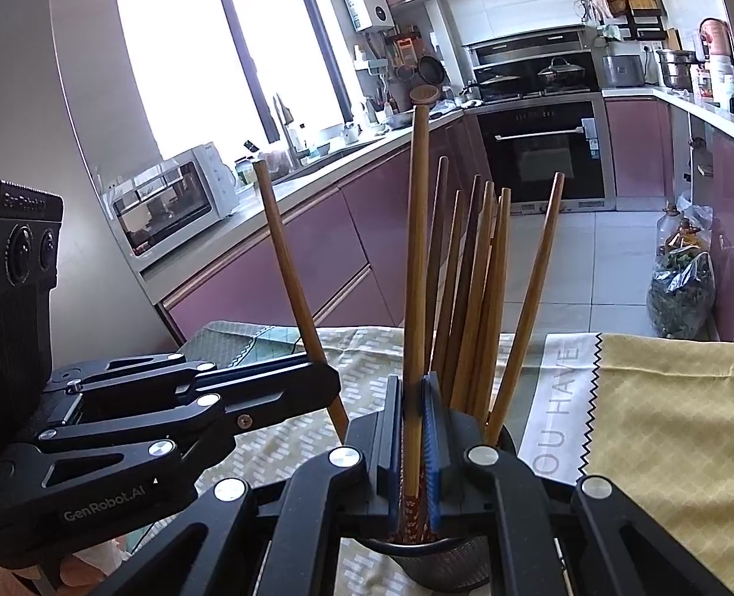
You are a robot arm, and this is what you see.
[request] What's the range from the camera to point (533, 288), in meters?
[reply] 0.14
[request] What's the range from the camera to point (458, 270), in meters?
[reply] 0.17
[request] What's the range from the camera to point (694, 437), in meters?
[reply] 0.17
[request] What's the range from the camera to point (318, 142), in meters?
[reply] 1.84
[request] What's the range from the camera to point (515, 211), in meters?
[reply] 2.32
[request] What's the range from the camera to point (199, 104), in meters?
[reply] 1.43
